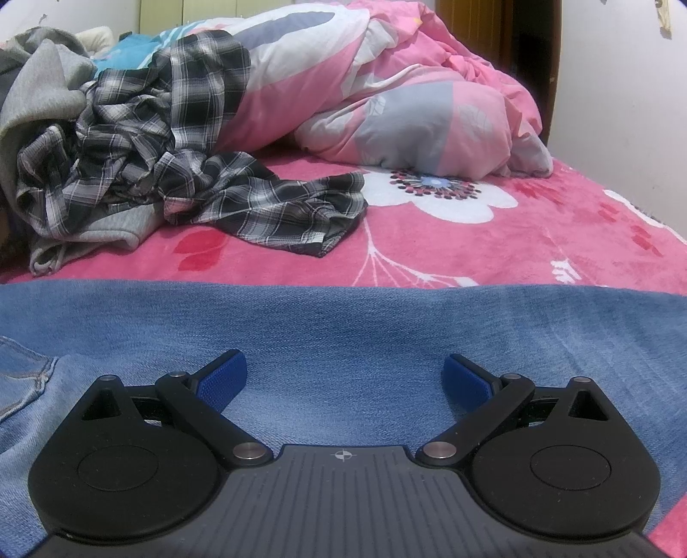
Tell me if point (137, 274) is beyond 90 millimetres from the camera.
Yes.
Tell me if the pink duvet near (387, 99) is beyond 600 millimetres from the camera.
No.
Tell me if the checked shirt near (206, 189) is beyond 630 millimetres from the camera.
No.
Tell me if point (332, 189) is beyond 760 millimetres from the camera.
No.
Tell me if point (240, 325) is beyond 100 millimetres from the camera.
Yes.
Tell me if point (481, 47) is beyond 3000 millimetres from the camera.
No.
